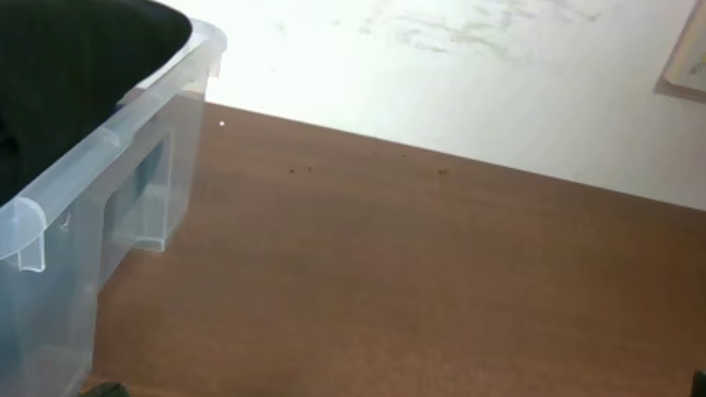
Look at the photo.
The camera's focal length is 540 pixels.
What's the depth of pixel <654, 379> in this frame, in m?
0.356 metres.
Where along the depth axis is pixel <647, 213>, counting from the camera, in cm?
60.3 centimetres.
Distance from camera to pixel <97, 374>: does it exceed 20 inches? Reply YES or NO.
NO.
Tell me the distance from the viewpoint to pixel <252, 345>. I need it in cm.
31.8 centimetres.
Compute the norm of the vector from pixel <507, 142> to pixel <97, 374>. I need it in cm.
48.2 centimetres.
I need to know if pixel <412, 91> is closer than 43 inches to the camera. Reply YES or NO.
YES.
